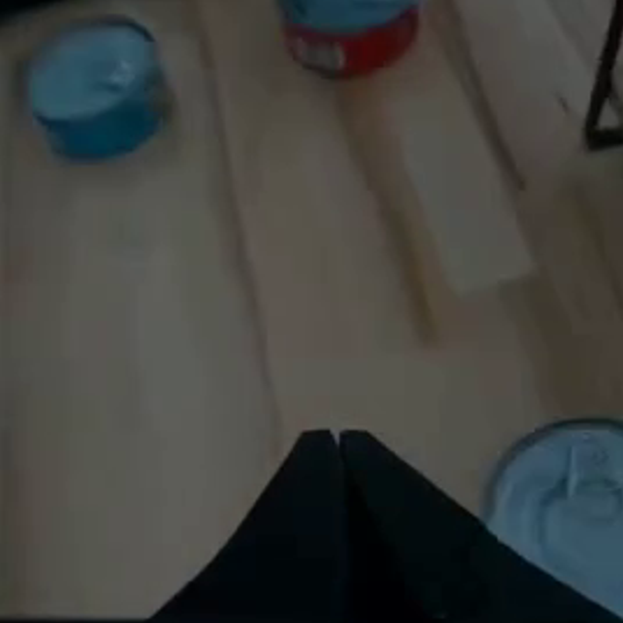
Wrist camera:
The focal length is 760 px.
Question: is a 5 centimetres opening between the fingers wide enough for the blue-labelled tin at (98, 94)?
Answer: no

Question: Right or left? Which way must the blue-labelled tin at (98, 94) be moved for it to appear horizontally centred in the photo?
Answer: right

